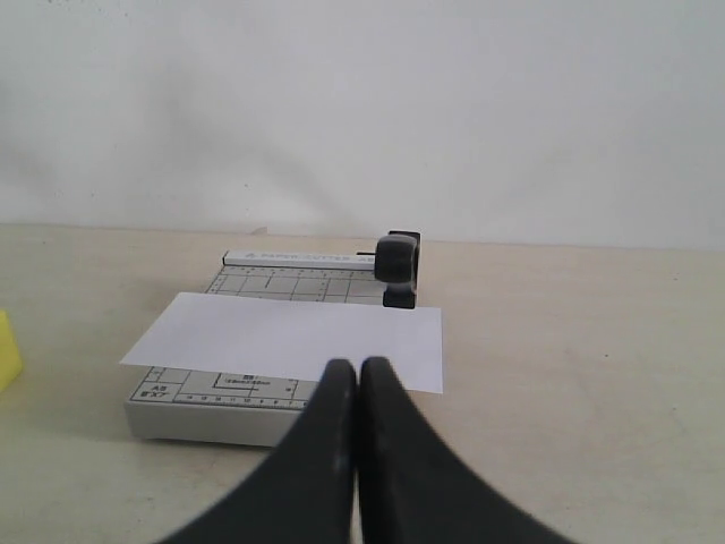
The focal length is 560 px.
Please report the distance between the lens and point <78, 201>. About 0.735 m
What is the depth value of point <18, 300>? About 0.589 m
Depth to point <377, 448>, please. About 0.083 m
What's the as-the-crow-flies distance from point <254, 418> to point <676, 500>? About 0.276 m
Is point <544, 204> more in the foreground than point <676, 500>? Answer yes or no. No
